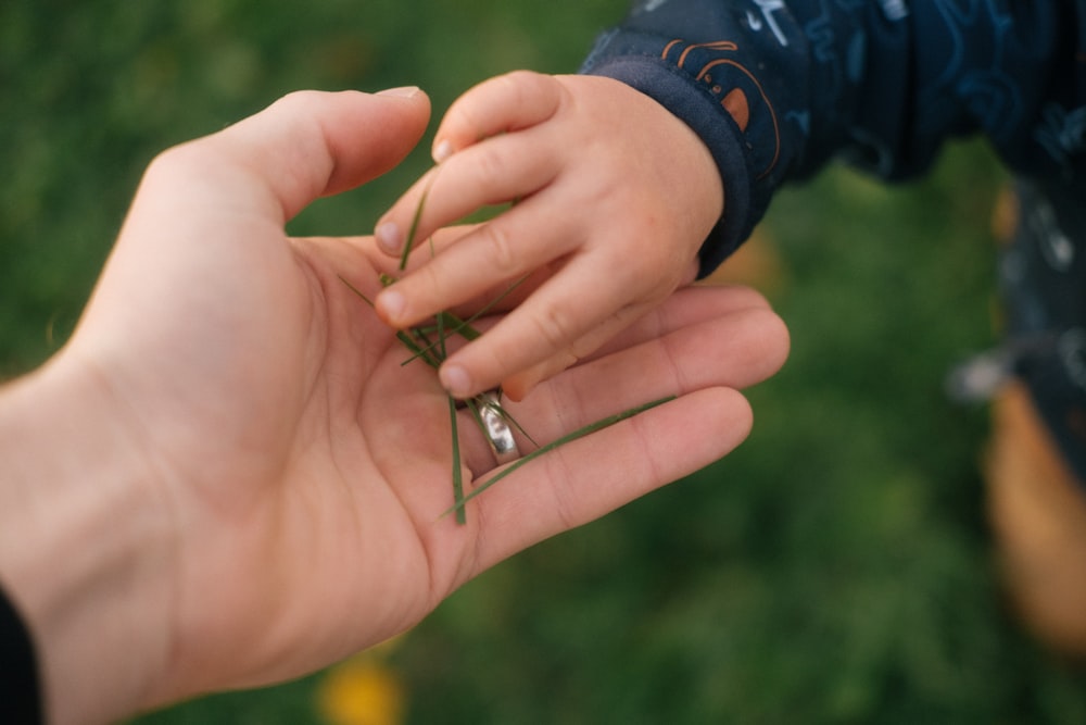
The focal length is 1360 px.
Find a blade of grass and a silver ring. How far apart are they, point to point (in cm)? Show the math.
Blade of grass: at (455, 438), depth ≈ 31.3 cm
Silver ring: at (497, 428), depth ≈ 32.7 cm
Difference across the image ≈ 0.9 cm
Depth difference = 32.7 − 31.3 = 1.4 cm
Total distance = √(difference across the image² + depth difference²) = √(0.9² + 1.4²) = 1.7 cm
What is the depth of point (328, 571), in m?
0.30
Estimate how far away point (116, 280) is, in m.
0.29
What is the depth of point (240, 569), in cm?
28.5
